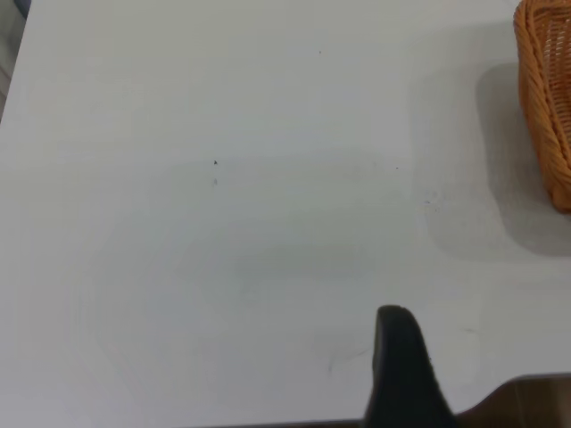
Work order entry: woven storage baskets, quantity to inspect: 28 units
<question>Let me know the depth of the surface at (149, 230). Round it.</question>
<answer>0.46 metres</answer>
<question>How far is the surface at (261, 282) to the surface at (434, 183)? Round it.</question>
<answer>0.17 metres</answer>
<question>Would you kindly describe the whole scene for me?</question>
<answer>A pale, lightly marked tabletop fills most of the view, with a few small dark specks on it. Part of a brown woven basket sits at the upper right and casts a soft shadow on the surface. A black gripper finger reaches in from the bottom, near a brownish area at the lower right that is only partly in view.</answer>
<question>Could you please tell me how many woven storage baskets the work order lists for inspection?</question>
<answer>The work order lists 28 units for inspection.</answer>
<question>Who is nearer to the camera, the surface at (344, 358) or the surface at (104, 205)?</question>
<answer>The surface at (344, 358)</answer>
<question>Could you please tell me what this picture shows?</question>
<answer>It shows a mostly bare, pale tabletop with part of a brown woven basket at the right edge and a dark gripper finger at the bottom.</answer>
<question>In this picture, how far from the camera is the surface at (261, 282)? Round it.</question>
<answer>0.43 metres</answer>
